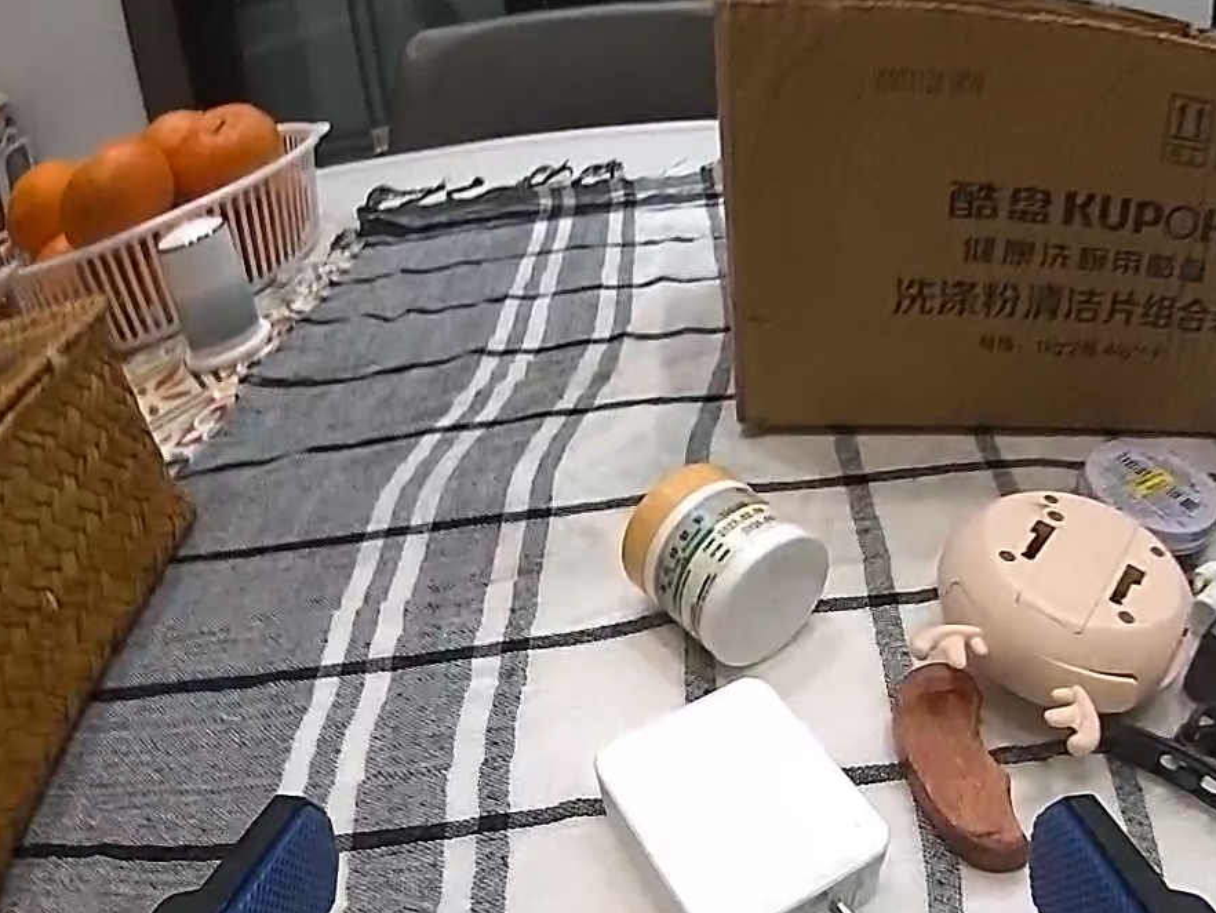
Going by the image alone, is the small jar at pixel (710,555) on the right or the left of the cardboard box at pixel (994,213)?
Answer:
left
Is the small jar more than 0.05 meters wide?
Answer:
No.
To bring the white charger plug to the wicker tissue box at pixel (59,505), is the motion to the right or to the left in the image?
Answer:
left
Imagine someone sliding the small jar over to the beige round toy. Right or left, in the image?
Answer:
right
